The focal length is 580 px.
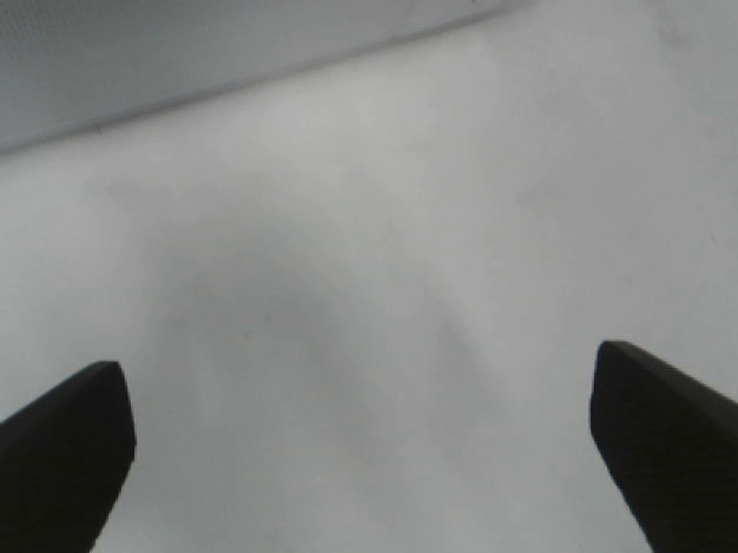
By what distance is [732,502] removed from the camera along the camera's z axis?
3.24 inches

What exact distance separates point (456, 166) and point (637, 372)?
0.518 ft

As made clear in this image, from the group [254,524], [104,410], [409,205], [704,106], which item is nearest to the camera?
[104,410]

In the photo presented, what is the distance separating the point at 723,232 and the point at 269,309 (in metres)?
0.213

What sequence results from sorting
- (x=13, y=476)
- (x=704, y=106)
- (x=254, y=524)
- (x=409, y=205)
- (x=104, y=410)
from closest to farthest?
(x=13, y=476) → (x=104, y=410) → (x=254, y=524) → (x=409, y=205) → (x=704, y=106)

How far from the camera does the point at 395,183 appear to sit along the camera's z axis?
0.240 m

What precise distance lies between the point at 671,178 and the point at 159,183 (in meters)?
0.228

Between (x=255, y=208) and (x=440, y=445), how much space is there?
0.112m

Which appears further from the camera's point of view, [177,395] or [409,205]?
[409,205]

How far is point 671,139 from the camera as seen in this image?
0.921 ft

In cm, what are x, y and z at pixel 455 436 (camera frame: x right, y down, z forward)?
(3.2, 6.0, 22.1)

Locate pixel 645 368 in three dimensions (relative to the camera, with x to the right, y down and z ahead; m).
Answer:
(0.049, 0.016, 0.105)

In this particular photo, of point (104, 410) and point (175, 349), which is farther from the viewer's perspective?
point (175, 349)

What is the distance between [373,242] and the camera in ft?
0.757

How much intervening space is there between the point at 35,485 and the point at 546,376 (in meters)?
0.190

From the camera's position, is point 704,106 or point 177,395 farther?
point 704,106

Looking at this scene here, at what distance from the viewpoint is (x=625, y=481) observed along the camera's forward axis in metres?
0.113

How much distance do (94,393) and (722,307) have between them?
260 mm

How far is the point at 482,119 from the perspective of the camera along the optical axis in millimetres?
259

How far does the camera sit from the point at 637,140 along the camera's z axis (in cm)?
27.6

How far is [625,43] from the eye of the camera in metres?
0.289

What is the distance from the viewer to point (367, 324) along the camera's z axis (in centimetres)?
22.2

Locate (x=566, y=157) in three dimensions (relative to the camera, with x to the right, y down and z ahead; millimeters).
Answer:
(90, -54, 264)
